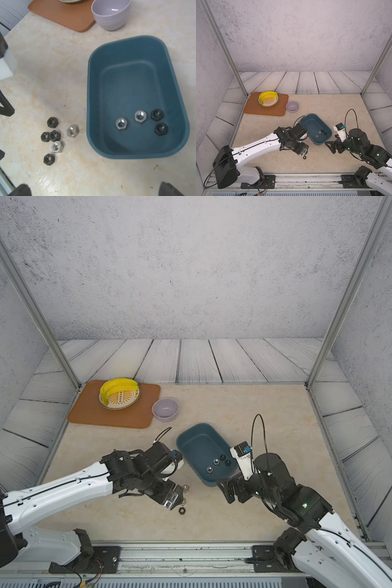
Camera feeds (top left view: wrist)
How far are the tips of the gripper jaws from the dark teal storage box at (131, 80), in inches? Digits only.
11

